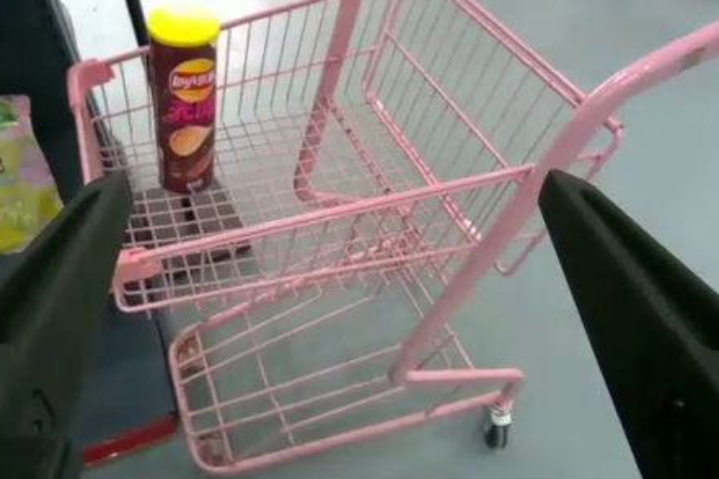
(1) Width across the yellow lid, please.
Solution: approximately 6.6 cm
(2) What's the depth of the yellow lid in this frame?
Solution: approximately 50.6 cm
